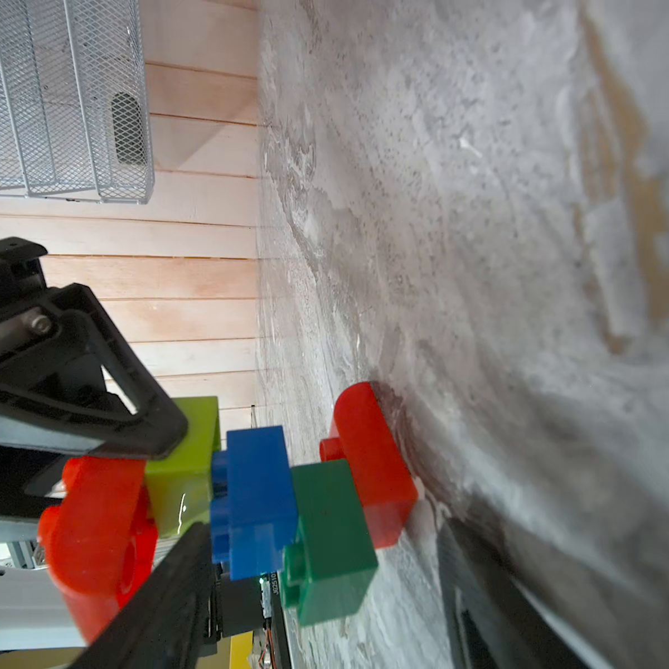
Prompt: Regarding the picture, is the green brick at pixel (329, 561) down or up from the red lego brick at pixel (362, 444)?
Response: Down

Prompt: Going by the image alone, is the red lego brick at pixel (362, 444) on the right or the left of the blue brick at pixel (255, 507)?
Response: Right

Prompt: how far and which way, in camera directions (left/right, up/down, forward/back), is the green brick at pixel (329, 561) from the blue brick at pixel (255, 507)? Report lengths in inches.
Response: 0.8 inches to the right / 0.4 inches down / 0.3 inches back

